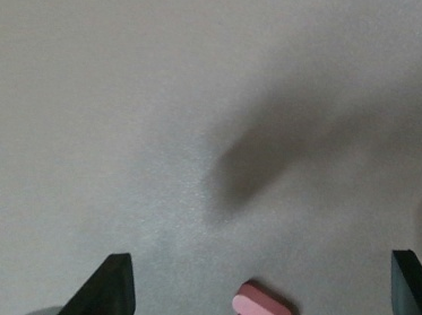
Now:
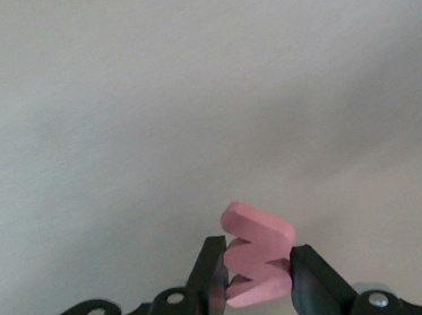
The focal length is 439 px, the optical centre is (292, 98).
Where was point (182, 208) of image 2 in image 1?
[392, 94]
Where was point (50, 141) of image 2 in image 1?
[203, 40]
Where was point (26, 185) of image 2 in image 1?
[188, 105]
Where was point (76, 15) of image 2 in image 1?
out of view
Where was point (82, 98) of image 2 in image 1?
out of view
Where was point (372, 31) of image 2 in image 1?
out of view
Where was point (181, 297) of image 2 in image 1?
on the gripper
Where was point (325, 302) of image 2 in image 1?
on the gripper
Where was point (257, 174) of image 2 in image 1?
out of view
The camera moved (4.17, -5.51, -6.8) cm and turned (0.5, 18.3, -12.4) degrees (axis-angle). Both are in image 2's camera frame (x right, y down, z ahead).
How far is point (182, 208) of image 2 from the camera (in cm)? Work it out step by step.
In image 1: (392, 94)
Lens distortion: small
With the camera's turn undone = (392, 94) rotated by (-0.5, -18.3, 12.4) degrees = (249, 104)
Parallax in y = 104 − 208 = -104 px
Pixels from centre = 104 − 98 = 6 px
Depth = (focal length × move down − pixels from centre × move ahead) / parallax = (439 × (-5.51) − 6 × (-6.8)) / (-104) = (-2418.89 − (-40.8)) / (-104) = -2378.09 / (-104) = 22.9 cm
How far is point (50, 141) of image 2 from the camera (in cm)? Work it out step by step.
In image 1: (203, 40)
Lens distortion: small
With the camera's turn undone = (203, 40) rotated by (-0.5, -18.3, 12.4) degrees = (59, 1)
Parallax in y = 1 − 141 = -140 px
Pixels from centre = 1 − 98 = -97 px
Depth = (focal length × move down − pixels from centre × move ahead) / parallax = (439 × (-5.51) − (-97) × (-6.8)) / (-140) = (-2418.89 − 659.6) / (-140) = -3078.49 / (-140) = 22.0 cm
